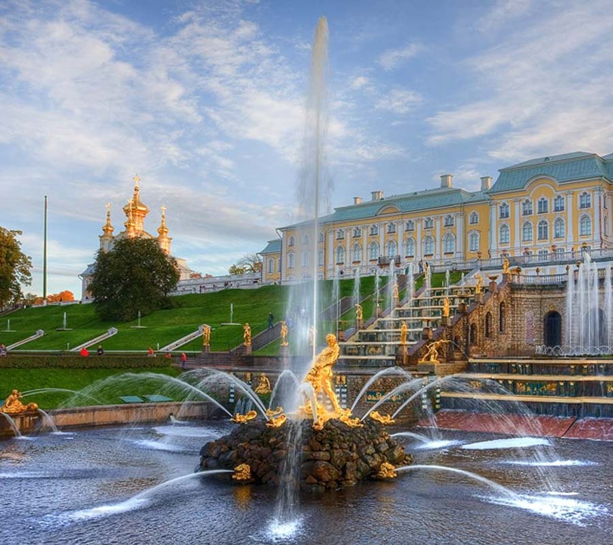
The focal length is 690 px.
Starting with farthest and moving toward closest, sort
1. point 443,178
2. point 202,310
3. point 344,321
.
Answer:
1. point 443,178
2. point 202,310
3. point 344,321

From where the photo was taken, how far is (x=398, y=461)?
1580 centimetres

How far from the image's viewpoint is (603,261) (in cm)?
4722

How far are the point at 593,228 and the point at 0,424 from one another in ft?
171

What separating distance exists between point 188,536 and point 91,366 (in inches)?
818

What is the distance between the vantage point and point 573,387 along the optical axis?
24031mm

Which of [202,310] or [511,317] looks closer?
[511,317]

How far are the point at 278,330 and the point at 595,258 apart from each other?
2290cm

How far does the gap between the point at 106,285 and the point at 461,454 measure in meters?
47.8

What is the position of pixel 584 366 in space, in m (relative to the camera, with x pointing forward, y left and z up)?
(25.33, -10.26, -3.48)

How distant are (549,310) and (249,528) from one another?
33.1m

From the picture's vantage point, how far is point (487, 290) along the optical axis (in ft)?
127

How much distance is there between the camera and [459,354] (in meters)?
32.8

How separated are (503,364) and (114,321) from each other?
1603 inches

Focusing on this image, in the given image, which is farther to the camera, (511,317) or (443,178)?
(443,178)

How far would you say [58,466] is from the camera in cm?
1620

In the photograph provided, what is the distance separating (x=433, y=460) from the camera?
56.0ft

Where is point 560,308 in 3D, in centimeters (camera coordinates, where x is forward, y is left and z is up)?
(4022, -1490, -213)

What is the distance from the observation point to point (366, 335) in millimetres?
36406

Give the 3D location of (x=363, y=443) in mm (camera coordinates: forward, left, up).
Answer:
(15078, -1249, -3747)

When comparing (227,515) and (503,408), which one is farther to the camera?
(503,408)

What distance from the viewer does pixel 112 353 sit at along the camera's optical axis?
40250mm

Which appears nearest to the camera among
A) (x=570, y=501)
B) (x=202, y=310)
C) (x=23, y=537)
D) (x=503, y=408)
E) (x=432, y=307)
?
(x=23, y=537)
